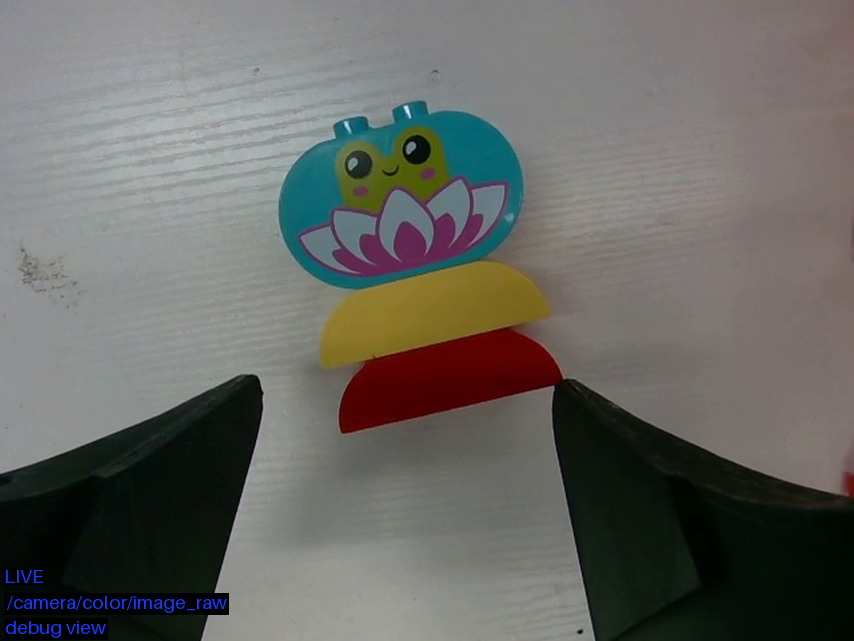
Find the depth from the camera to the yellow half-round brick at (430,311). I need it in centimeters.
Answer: 13.6 centimetres
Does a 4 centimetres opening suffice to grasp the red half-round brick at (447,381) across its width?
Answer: yes
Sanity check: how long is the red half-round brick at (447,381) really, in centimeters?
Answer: 5.7 centimetres
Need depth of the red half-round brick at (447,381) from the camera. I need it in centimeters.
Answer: 14.1 centimetres
